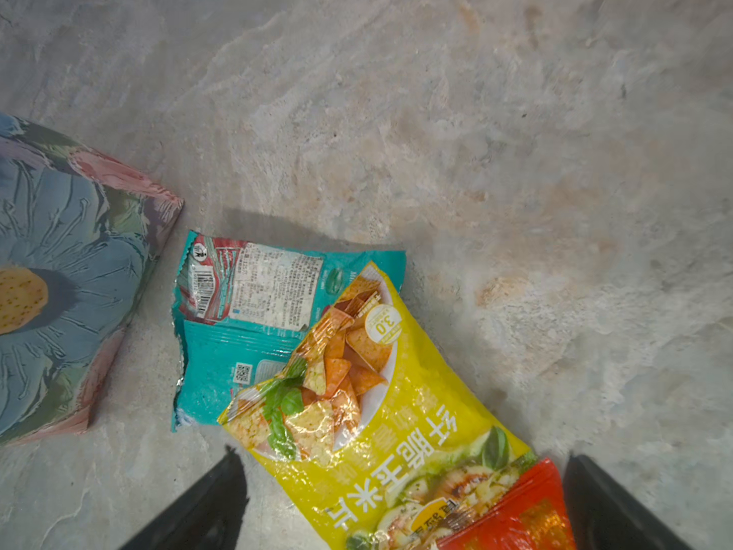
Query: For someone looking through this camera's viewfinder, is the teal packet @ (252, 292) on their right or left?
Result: left
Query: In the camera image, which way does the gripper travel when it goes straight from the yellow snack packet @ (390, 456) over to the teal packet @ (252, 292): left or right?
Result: left
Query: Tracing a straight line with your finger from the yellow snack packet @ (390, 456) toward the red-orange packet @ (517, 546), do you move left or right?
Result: right
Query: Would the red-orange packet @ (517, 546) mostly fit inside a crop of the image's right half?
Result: yes
